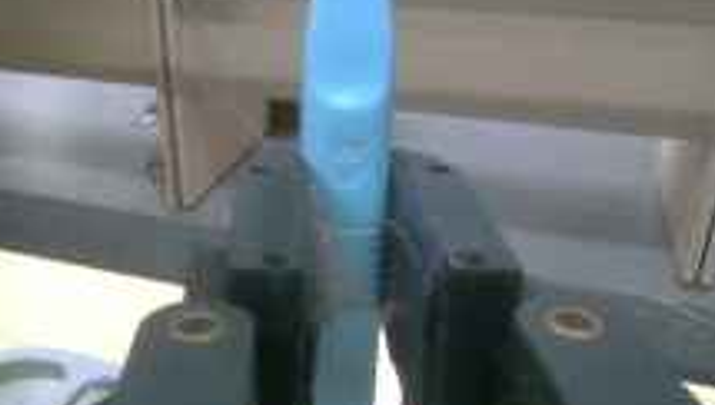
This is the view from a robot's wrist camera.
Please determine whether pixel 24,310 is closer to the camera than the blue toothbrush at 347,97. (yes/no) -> no
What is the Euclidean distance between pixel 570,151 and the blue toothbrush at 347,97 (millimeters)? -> roughly 2248 mm
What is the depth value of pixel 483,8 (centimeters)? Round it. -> roughly 141 cm
